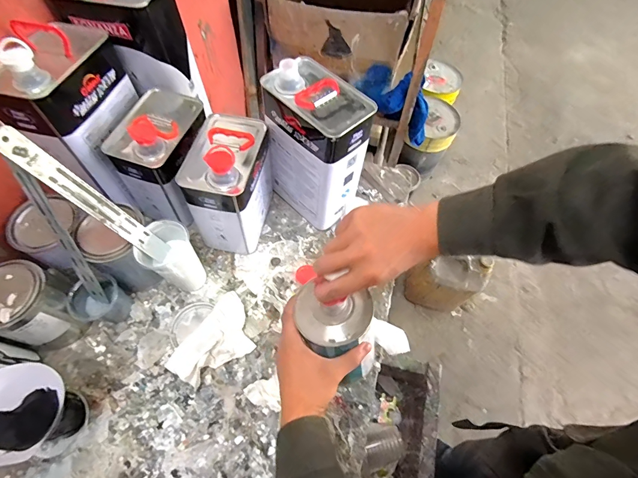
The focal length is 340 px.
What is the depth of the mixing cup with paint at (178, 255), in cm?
59.5
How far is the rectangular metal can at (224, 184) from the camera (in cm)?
62.3
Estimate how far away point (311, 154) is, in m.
0.579
